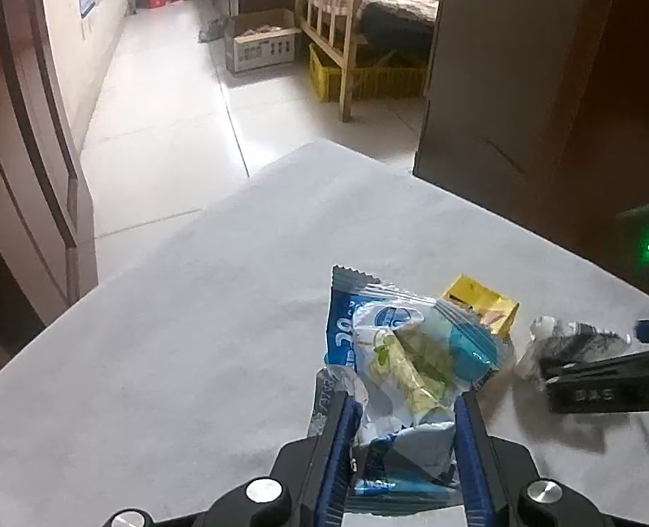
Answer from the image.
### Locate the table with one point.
(x=170, y=360)

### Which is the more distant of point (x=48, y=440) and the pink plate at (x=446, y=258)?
can't see any pink plate

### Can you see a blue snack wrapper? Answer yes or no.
yes

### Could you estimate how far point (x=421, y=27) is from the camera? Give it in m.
1.325

